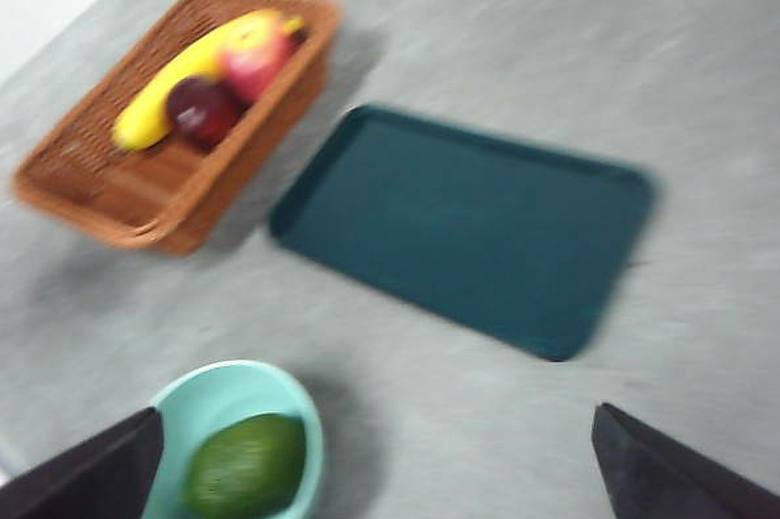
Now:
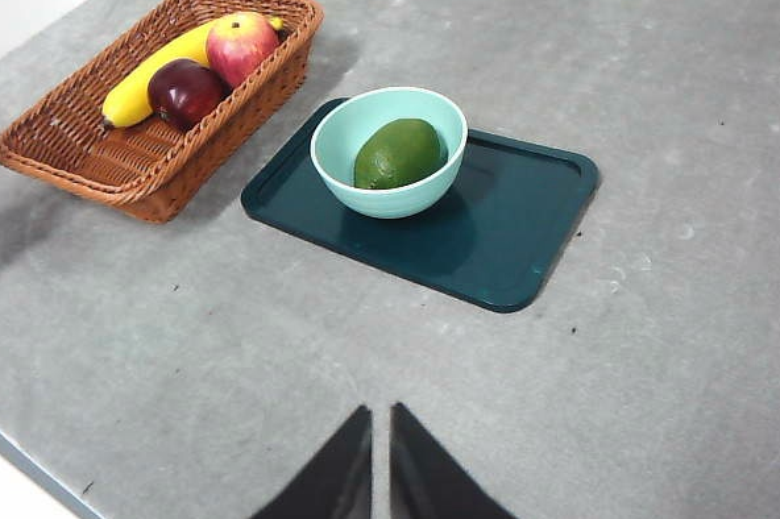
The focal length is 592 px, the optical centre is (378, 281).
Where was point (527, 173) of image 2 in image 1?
[577, 189]
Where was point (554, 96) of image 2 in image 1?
[605, 93]
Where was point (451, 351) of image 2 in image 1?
[497, 406]
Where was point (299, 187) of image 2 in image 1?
[326, 212]
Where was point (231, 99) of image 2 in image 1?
[248, 122]
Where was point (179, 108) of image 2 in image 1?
[194, 130]
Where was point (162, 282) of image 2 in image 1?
[190, 324]
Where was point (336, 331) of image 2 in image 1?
[372, 382]
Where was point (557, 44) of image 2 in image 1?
[607, 27]
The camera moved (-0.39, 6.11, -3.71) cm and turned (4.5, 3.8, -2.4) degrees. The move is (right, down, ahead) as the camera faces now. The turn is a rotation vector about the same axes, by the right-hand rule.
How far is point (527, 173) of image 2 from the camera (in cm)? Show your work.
Match in image 1: (577, 189)
Lens distortion: small
Corrected for the turn = (577, 189) rotated by (-4.5, -3.8, 2.4) degrees = (535, 245)
Parallax in y = 245 − 173 = 72 px
Pixels from centre = 245 − 281 = -36 px
Depth = (focal length × move down − pixels from centre × move ahead) ÷ parallax = (592 × 6.11 − (-36) × (-3.71)) ÷ 72 = (3617.12 − 133.56) ÷ 72 = 3483.56 ÷ 72 = 48.4 cm
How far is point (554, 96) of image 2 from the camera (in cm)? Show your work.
Match in image 1: (605, 93)
Lens distortion: small
Corrected for the turn = (605, 93) rotated by (-4.5, -3.8, 2.4) degrees = (563, 155)
Parallax in y = 155 − 96 = 59 px
Pixels from centre = 155 − 281 = -126 px
Depth = (focal length × move down − pixels from centre × move ahead) ÷ parallax = (592 × 6.11 − (-126) × (-3.71)) ÷ 59 = (3617.12 − 467.46) ÷ 59 = 3149.66 ÷ 59 = 53.4 cm
